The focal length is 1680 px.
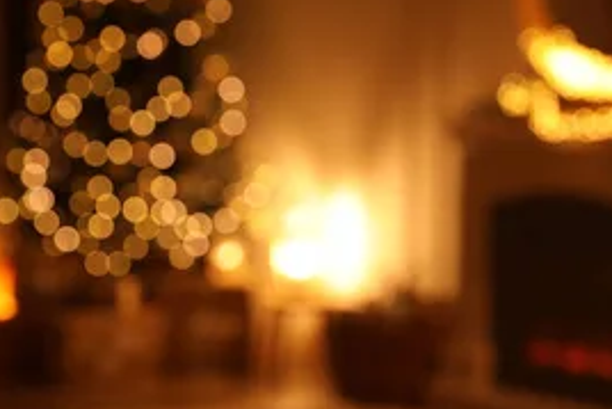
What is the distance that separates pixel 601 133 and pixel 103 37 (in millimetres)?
2109

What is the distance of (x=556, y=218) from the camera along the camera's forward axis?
597 centimetres

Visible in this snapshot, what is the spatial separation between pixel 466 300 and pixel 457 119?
67 cm

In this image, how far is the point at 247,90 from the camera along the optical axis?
725cm

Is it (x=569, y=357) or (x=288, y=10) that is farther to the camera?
(x=288, y=10)

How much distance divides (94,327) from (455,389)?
1.40 meters

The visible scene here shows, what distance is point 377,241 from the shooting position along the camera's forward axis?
272 inches

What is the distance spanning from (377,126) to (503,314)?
1.12 m

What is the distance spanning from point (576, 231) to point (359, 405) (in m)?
1.04

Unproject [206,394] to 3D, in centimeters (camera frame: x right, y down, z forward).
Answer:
(-38, 72, 647)

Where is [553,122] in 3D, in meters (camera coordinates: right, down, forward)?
(0.88, -0.29, 5.94)

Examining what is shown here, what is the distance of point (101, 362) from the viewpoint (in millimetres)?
6518

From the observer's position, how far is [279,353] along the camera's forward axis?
693 cm

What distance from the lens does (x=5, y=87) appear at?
7.32 metres

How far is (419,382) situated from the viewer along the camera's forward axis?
6206 mm

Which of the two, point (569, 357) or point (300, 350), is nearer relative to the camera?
point (569, 357)

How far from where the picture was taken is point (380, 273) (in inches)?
271

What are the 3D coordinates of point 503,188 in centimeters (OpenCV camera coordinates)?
(72, -6, 610)

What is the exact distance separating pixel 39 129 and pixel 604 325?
2438mm

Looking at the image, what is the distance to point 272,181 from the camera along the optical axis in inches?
282
